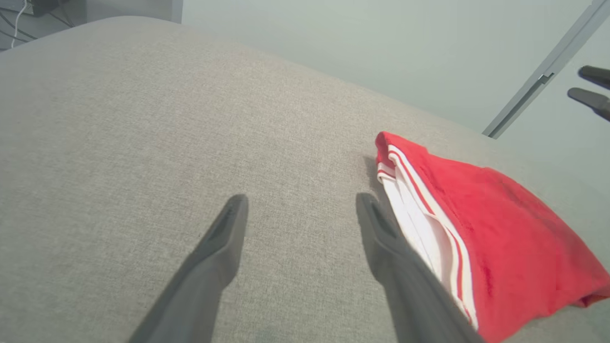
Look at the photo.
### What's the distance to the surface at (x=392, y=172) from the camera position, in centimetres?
25.3 cm from the camera.

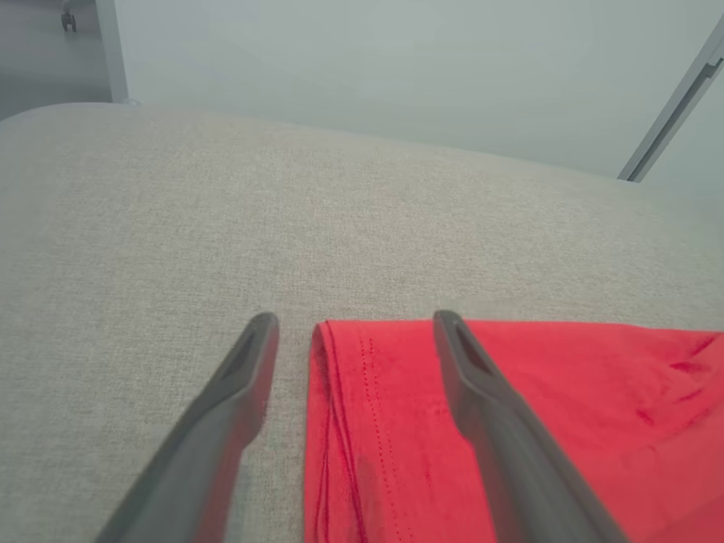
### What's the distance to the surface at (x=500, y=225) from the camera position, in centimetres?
30.7 cm from the camera.

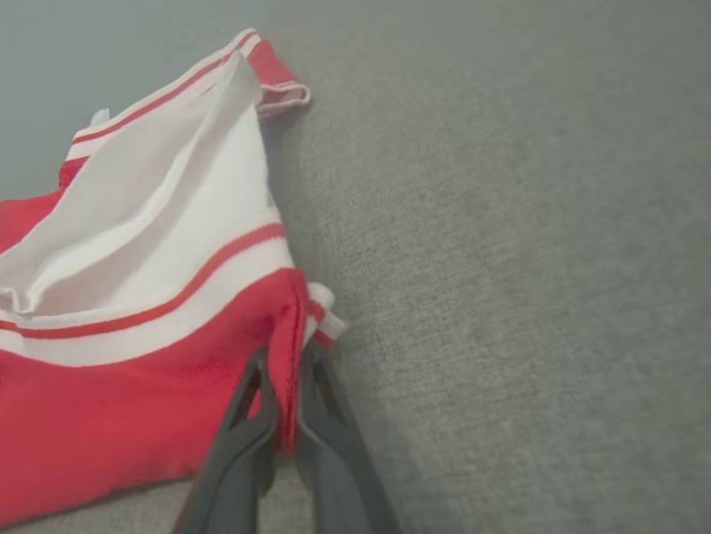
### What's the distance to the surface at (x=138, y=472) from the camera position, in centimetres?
11.3 cm from the camera.

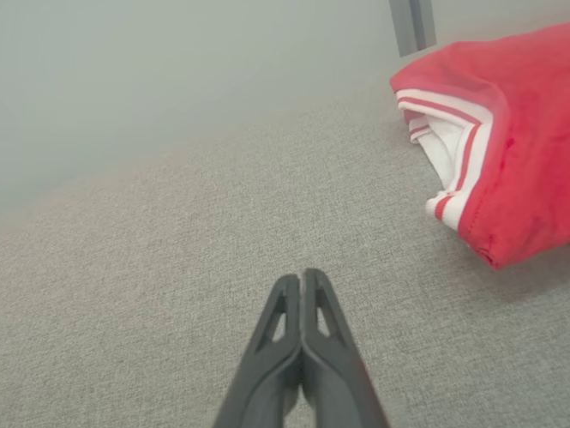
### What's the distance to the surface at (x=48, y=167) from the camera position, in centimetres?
80.7 cm from the camera.

